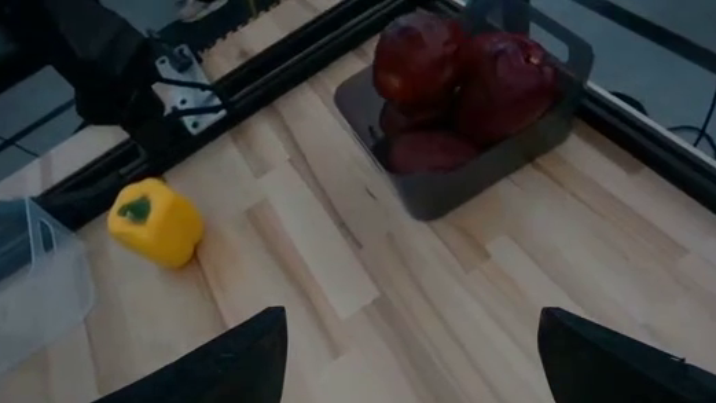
the dark maroon apple located at x=507, y=94 alignment move from the tool axis:
8.9 centimetres right / 4.7 centimetres up
alignment offset from the tool axis to the red fruit located at x=422, y=37:
2.5 centimetres right / 8.8 centimetres up
viewer distance to the yellow pepper:
41.2 centimetres
the yellow pepper sideways correction:
21.6 centimetres left
the red fruit located at x=422, y=37 axial distance ahead of gripper:
28.9 centimetres
